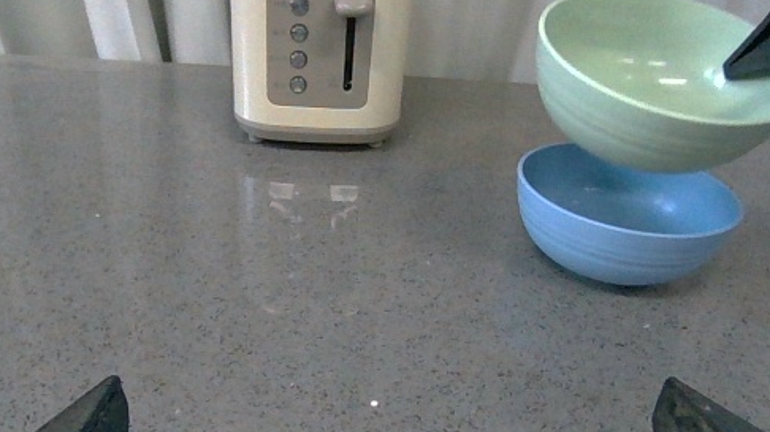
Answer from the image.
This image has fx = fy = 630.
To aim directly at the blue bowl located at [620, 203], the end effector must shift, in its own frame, down.
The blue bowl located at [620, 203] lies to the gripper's right.
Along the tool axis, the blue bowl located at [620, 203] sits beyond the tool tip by 35.9 centimetres.
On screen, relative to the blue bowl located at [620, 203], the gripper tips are lower.
